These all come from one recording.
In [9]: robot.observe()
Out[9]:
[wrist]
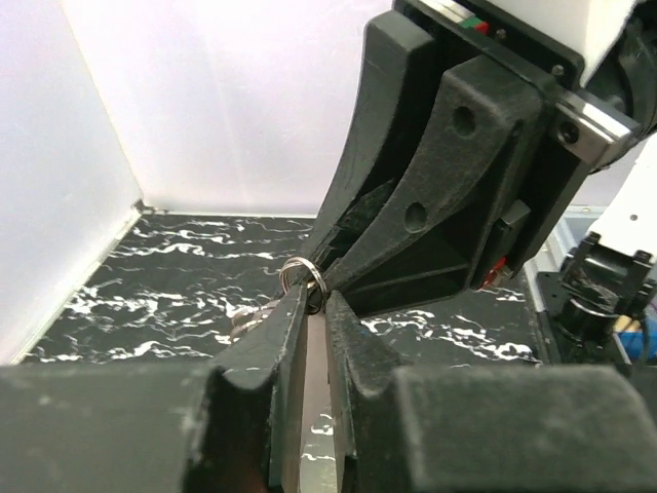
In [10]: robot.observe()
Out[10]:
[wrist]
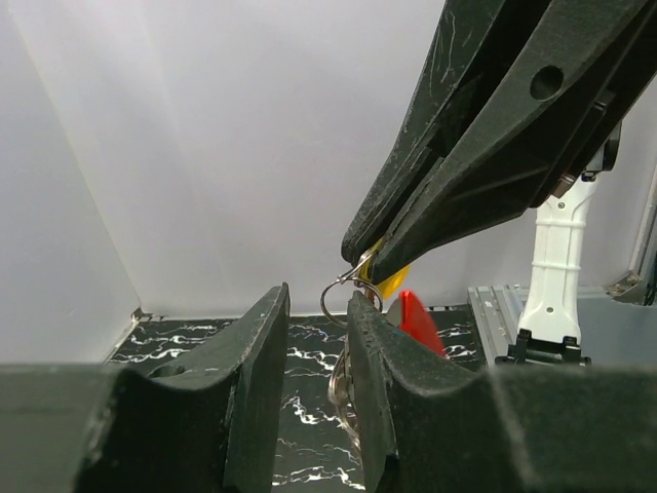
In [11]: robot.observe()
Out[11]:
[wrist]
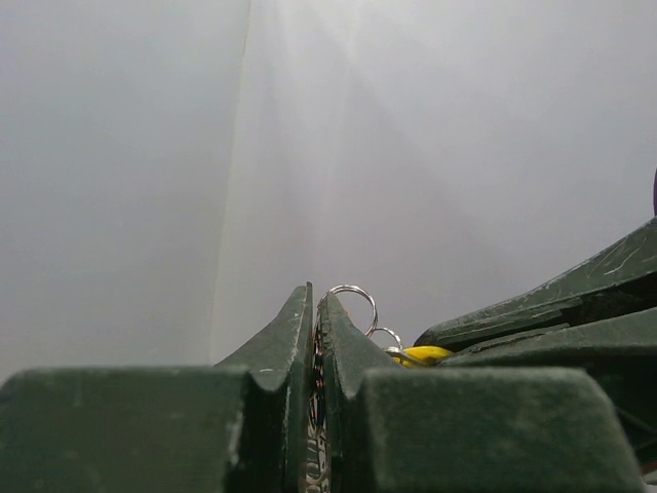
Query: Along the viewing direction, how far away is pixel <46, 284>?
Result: The depth of pixel <46, 284> is 22.9 inches.
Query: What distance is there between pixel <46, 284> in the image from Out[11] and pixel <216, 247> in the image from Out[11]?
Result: The 3D distance between pixel <46, 284> in the image from Out[11] and pixel <216, 247> in the image from Out[11] comes to 14.6 inches.
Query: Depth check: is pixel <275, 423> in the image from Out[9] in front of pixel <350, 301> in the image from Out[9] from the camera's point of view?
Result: Yes
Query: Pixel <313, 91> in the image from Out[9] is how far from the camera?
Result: The estimated depth of pixel <313, 91> in the image from Out[9] from the camera is 25.7 inches.
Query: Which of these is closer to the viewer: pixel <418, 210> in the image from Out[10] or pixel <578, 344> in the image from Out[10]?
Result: Weighing pixel <418, 210> in the image from Out[10] against pixel <578, 344> in the image from Out[10] for camera distance, the nearer is pixel <418, 210> in the image from Out[10].
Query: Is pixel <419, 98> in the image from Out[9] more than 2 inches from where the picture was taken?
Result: Yes
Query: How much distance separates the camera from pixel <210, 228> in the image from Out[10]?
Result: The depth of pixel <210, 228> in the image from Out[10] is 31.7 inches.
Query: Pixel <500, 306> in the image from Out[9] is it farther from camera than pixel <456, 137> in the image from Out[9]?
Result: Yes
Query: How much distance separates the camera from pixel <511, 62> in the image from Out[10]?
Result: Measured from the camera, pixel <511, 62> in the image from Out[10] is 5.4 inches away.
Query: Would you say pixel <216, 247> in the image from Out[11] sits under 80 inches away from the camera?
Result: Yes
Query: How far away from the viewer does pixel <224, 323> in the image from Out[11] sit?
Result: The camera depth at pixel <224, 323> in the image from Out[11] is 36.8 inches.
